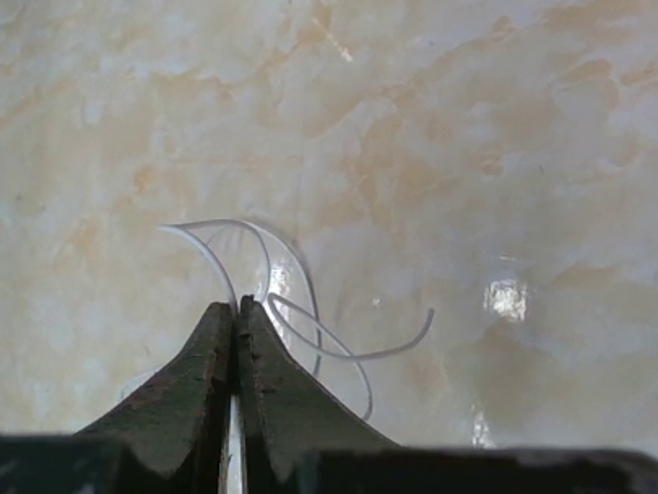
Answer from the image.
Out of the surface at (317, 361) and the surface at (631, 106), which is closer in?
The surface at (631, 106)

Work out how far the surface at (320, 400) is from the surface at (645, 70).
18.0 cm

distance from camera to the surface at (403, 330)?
24.4 cm

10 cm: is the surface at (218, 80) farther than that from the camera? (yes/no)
Yes

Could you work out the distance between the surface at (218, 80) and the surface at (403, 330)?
14.3 cm

